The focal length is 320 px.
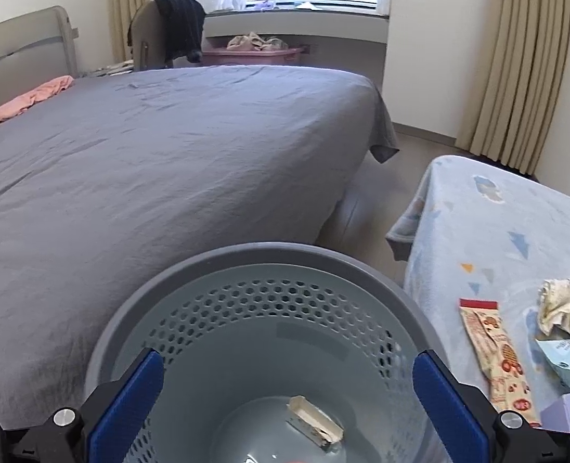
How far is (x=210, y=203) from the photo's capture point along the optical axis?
37.9 cm

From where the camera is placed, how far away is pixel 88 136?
0.567 m

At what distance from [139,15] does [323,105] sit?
1.456 meters

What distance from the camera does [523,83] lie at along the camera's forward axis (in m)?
1.261

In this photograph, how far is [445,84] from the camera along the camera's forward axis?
1610mm

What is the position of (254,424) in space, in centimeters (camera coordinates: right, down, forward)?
(-4.4, 26.6, 38.5)

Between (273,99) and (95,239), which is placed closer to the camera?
(95,239)

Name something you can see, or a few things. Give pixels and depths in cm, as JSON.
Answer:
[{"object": "large grey bed", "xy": [107, 185], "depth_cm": 37.4}, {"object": "small carton scrap", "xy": [315, 422], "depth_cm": 36.2}, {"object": "grey-blue perforated basket", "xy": [263, 253], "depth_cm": 30.0}]

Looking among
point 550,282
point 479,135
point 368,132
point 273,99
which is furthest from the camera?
point 479,135

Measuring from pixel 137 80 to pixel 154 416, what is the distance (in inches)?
51.29

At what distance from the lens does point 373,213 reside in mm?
1226

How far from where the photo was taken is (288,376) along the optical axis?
1.273ft

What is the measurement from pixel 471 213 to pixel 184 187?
382mm

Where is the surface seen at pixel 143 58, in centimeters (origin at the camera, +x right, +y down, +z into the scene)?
(-84.2, -105.8, 158.0)

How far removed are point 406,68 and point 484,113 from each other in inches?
21.24

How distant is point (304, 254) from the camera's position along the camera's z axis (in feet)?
0.962

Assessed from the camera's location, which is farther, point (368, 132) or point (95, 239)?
point (368, 132)

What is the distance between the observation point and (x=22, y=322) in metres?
0.207
